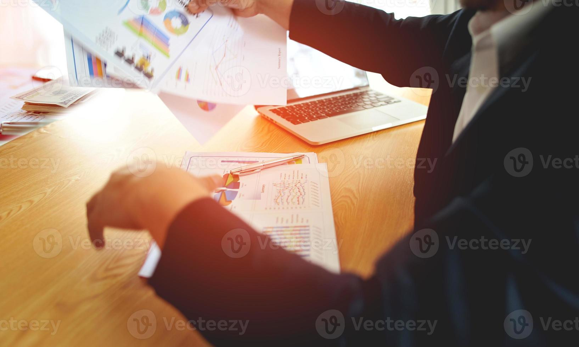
Q: Sanity check: how long is the laptop seen at (334,100) really? A rough figure will do. Say it as you would aloud.
A: thirty-four centimetres
Q: how far the laptop seen at (334,100) from the paper with charts seen at (274,202)
A rough figure will do. Say it as you would aloud.
A: thirty-nine centimetres
Q: Let's figure out how wide the silver pen seen at (264,165) is. A rough figure will do. Say it as you would aloud.
A: one centimetre
Q: Seen from the camera, which is farther off, the laptop keyboard seen at (333,106) or the paper with charts seen at (274,202)?
A: the laptop keyboard
Q: Length of the laptop keyboard seen at (333,106)? A rough figure will do. Say it as you would aloud.
A: twenty-five centimetres
Q: Which is the more faraway one, the laptop seen at (334,100) or the silver pen seen at (264,165)?
A: the laptop
Q: What is the direct line distance between the silver pen seen at (264,165) and the laptop keyboard seen at (333,106)? A rough figure will do. Say it as you would aloud.
A: twenty-eight centimetres
